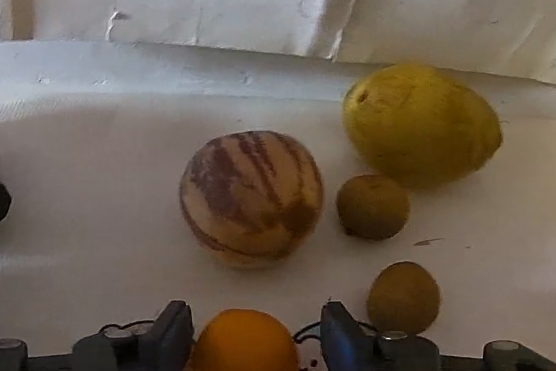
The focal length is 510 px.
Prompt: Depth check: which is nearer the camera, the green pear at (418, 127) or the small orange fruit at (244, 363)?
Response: the small orange fruit

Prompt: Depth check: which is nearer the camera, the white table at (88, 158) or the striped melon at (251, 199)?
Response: the striped melon

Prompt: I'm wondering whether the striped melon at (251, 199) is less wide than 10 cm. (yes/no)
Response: yes

